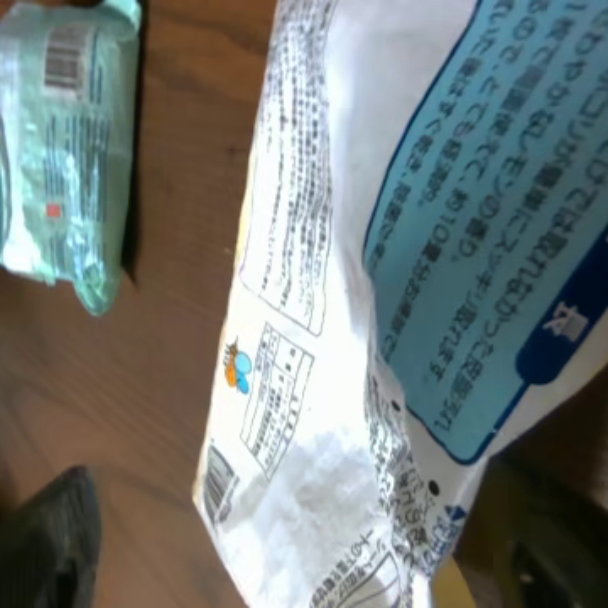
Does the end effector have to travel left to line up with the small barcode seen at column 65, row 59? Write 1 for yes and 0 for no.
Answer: 1
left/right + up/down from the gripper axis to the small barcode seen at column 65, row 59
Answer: 7 cm to the left, 7 cm up
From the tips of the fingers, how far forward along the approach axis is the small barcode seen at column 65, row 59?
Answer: 14 cm
